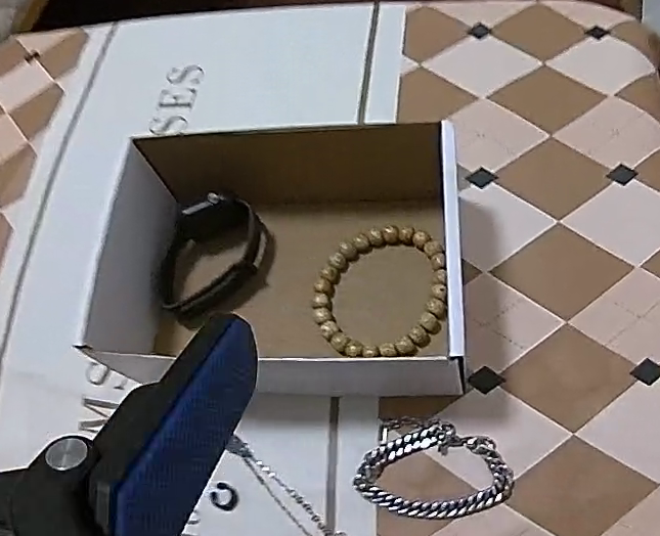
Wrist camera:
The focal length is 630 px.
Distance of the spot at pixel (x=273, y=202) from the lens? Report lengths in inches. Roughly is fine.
15 in

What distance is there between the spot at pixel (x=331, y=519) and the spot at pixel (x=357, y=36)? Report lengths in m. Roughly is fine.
0.32 m

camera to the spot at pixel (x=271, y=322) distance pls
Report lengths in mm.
353 mm

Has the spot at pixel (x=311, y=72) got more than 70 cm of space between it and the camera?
No

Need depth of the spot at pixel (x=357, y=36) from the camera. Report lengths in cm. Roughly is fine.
43 cm

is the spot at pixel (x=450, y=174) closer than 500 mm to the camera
Yes

